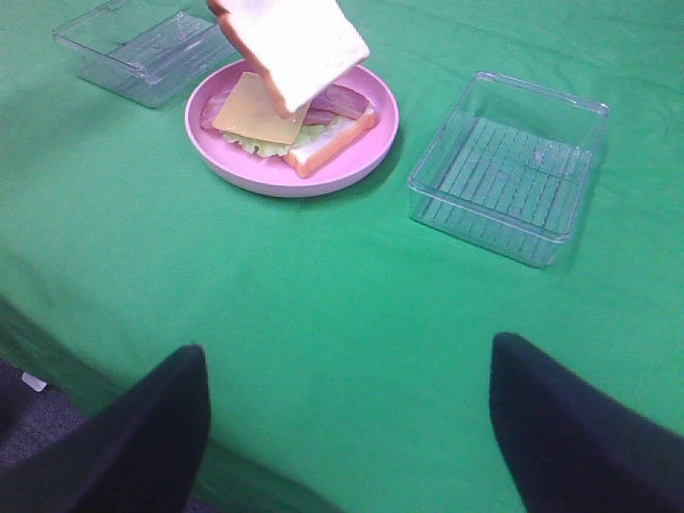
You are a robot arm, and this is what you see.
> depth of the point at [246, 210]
It's roughly 47 cm from the lens.
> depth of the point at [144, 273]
It's roughly 42 cm from the lens.
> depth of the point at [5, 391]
It's roughly 103 cm from the lens.
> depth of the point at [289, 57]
It's roughly 46 cm from the lens.
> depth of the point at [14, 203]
It's roughly 46 cm from the lens.
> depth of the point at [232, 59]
It's roughly 61 cm from the lens.
